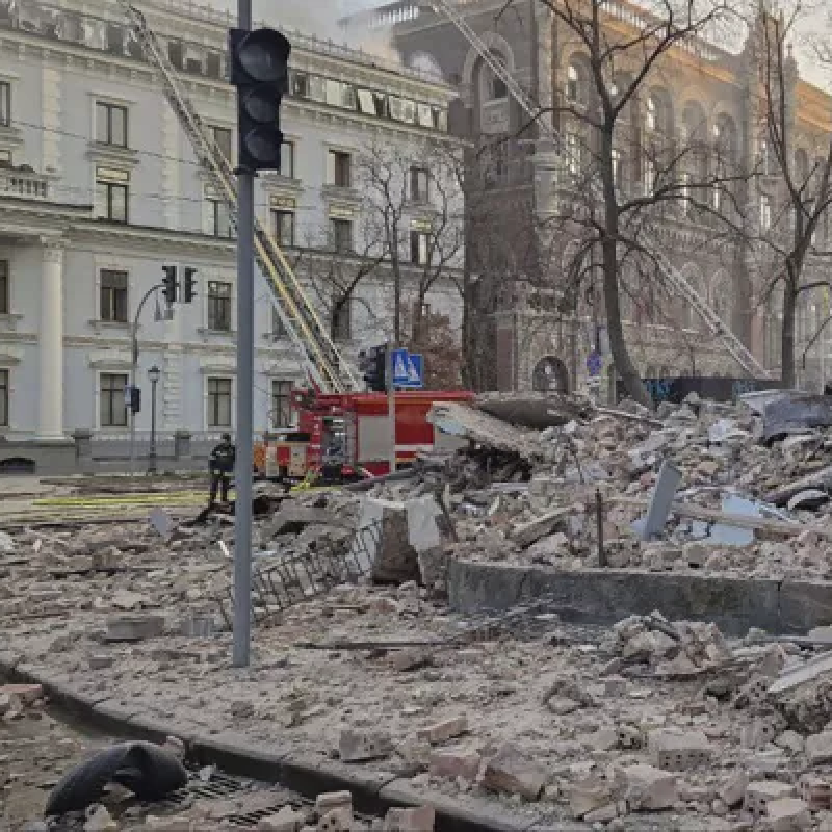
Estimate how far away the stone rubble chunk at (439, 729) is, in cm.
573.0
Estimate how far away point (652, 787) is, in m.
4.727
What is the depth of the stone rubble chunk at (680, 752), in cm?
522.7
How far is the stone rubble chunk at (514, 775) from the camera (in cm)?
497.3
